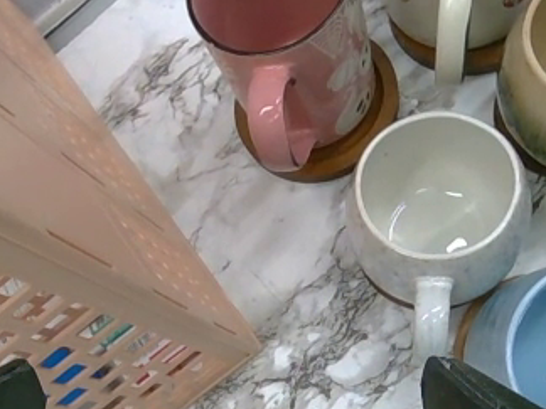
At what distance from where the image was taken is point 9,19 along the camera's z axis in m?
0.440

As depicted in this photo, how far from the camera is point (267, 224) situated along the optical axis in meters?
0.438

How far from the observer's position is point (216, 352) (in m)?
0.360

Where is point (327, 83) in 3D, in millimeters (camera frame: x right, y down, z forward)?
(29, -64, 368)

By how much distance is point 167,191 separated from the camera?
1.525 ft

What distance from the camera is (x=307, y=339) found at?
40.5 cm

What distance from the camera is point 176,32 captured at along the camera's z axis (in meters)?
0.508

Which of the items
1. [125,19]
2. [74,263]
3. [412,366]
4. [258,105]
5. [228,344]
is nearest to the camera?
[74,263]

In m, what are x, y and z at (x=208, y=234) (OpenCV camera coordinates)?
(-0.044, 0.021, 0.446)

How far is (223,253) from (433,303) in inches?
6.66

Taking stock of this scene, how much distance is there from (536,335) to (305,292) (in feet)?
0.452

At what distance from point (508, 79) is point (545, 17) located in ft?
0.113

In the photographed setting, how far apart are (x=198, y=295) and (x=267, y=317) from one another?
8.2 centimetres

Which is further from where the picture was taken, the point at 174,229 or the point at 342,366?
the point at 174,229

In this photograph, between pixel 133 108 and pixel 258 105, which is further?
pixel 133 108

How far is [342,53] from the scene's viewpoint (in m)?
0.358

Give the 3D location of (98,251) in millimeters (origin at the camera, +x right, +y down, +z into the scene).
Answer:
(-61, 17, 229)

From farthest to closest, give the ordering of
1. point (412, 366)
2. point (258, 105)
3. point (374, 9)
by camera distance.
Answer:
point (374, 9) → point (412, 366) → point (258, 105)

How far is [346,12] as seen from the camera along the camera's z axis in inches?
13.28

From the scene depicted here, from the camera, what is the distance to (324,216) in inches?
16.94

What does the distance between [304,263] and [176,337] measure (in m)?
0.132

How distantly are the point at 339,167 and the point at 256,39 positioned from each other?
9.4cm
